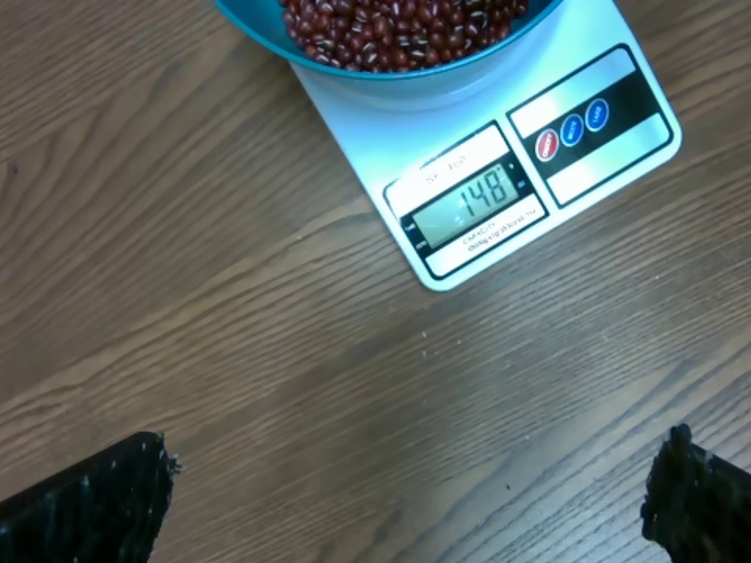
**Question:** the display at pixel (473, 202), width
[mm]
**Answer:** Roughly 21 millimeters.

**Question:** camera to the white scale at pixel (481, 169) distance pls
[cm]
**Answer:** Roughly 25.6 centimeters.

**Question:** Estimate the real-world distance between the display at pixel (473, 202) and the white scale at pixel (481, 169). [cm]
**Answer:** Roughly 1.7 centimeters.

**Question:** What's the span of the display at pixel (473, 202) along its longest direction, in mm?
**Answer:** Roughly 51 millimeters.

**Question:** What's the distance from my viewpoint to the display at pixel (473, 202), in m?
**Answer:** Roughly 0.259 meters.

